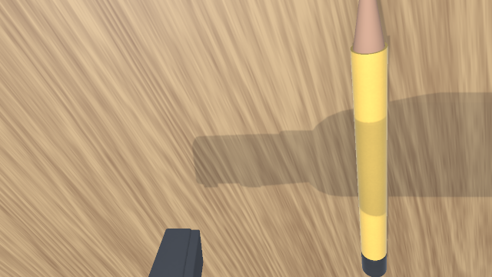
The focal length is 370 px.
**How much do the fingers need to go left or right to get in line with the pen?**
Left: 3 mm.

**What is the depth gap between the gripper fingertips and the spot at (x=307, y=3), along the approach direction only?
[A] 58 mm
[B] 10 mm
[C] 32 mm
[D] 17 mm**
C

**How far does the arm still need to advance before the fingertips are even with the pen?
[A] 134 mm
[B] 74 mm
[C] 23 mm
[D] 41 mm**
C

**Advance the TCP 10 mm along its approach direction: would it remain short of the spot at (x=224, y=265)?
[A] Yes
[B] No**
A

**What's the distance between the gripper's fingertips and the spot at (x=127, y=221)?
[A] 99 mm
[B] 63 mm
[C] 40 mm**
A

